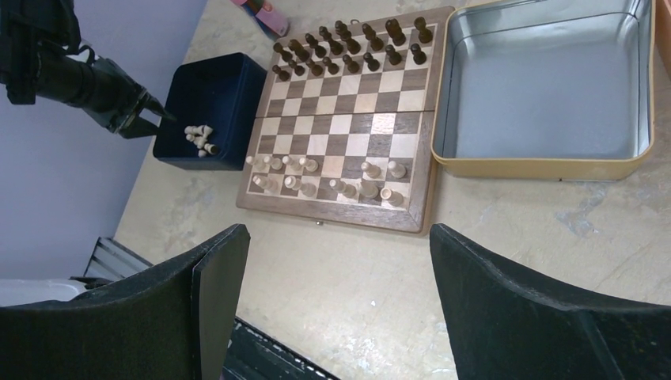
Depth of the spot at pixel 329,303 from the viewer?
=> 43.4 cm
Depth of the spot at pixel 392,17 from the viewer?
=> 45.8 cm
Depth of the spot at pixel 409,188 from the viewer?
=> 39.3 cm
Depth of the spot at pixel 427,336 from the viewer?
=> 36.9 cm
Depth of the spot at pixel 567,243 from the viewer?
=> 32.9 cm
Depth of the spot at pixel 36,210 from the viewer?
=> 61.0 cm
